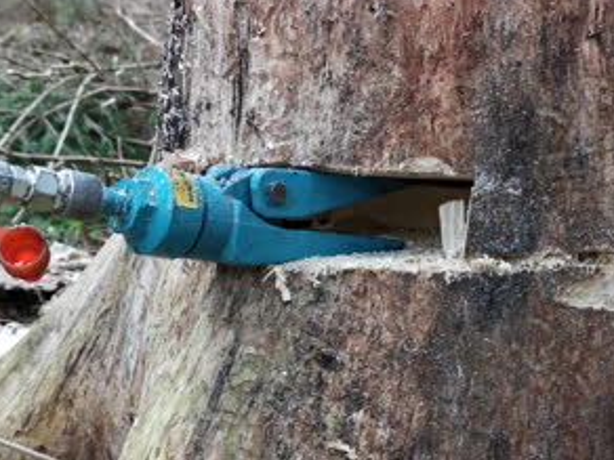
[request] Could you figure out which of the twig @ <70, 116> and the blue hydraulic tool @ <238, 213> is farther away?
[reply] twig
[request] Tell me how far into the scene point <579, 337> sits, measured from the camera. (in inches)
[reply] 41.6
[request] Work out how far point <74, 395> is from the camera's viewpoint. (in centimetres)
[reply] 132.7
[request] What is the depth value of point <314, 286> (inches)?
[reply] 43.0
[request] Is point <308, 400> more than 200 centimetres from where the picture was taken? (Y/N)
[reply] N
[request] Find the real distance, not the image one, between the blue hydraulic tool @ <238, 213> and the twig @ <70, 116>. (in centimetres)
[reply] 144.4
